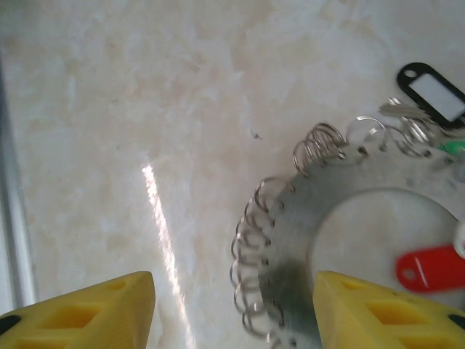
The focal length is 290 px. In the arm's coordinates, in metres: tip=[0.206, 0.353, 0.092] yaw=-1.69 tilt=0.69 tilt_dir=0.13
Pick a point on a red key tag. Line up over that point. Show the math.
Red key tag: at (434, 269)
Going straight down, the gripper lands at: (260, 265)
Error right in the picture ≈ 0.092 m
Error up in the picture ≈ -0.001 m
Picture right, in the arm's axes = (cos(yaw), sin(yaw)) = (cos(-1.69), sin(-1.69)) = (-0.119, -0.993)
Picture up, in the arm's axes = (-sin(yaw), cos(yaw)) = (0.993, -0.119)
Move = error right × picture right + error up × picture up = 0.092 × (-0.119, -0.993) + (-0.001) × (0.993, -0.119) = (-0.012, -0.091) m
Target = tip + move = (0.206, 0.353) + (-0.012, -0.091) = (0.194, 0.262) m
Distance to move = √((-0.012)² + (-0.091)²) = 0.092 m
Already lined up (within 0.02 m)? 0.092 ≥ 0.02, so no
